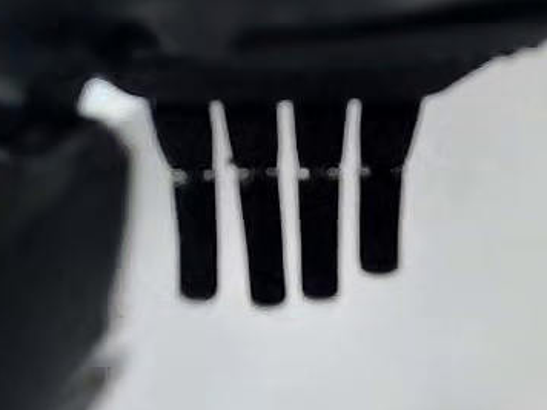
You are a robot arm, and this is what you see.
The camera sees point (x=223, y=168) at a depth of 9.3 inches.
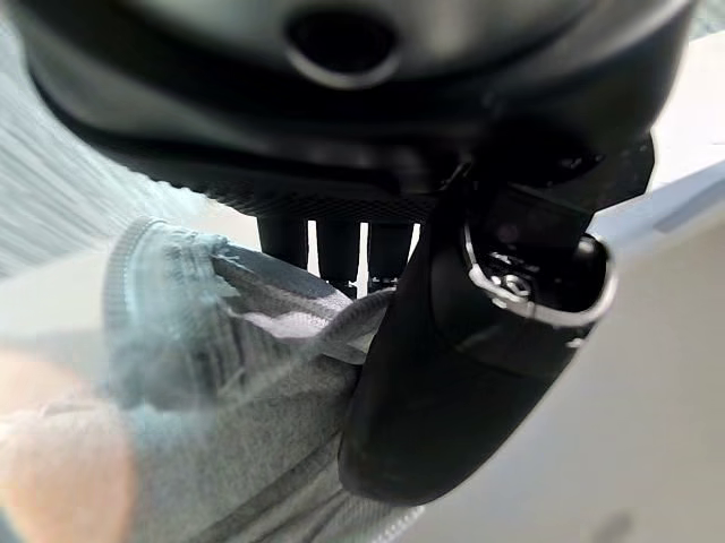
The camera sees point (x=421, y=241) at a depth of 2.5 inches.
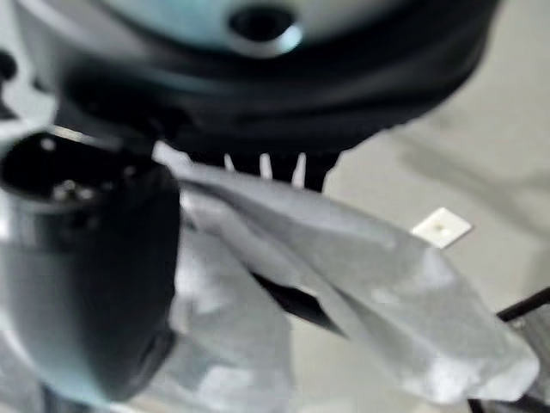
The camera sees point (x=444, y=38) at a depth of 2.0 inches.
